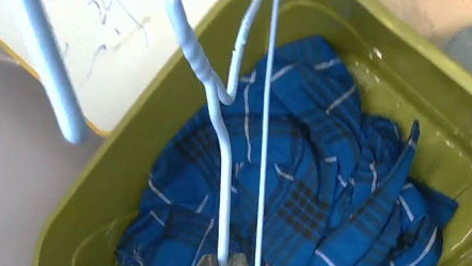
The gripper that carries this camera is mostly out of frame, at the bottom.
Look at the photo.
Tell me the sideways distance I'd have to cover to line up with the blue plaid garment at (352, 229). Answer in inches.
Right 4.0 inches.

Work out how far the blue plaid garment is from the camera's viewpoint. Answer in inches.
Approximately 14.2 inches.

